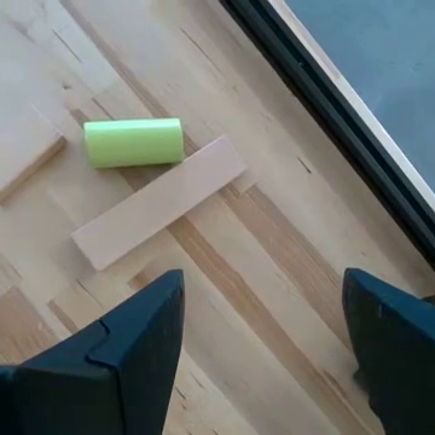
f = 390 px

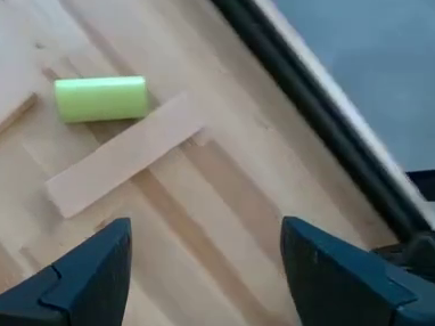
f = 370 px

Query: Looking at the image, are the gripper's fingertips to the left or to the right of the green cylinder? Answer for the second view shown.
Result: right
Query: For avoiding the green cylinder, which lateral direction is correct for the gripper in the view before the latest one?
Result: right
